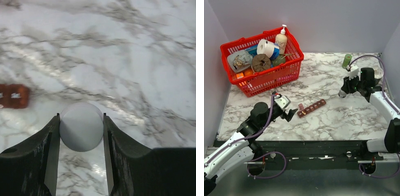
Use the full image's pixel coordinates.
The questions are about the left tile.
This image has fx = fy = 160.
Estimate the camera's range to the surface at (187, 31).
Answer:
0.285 metres or so.
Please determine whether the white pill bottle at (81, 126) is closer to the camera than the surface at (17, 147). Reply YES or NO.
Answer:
NO
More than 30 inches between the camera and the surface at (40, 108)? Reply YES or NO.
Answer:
NO
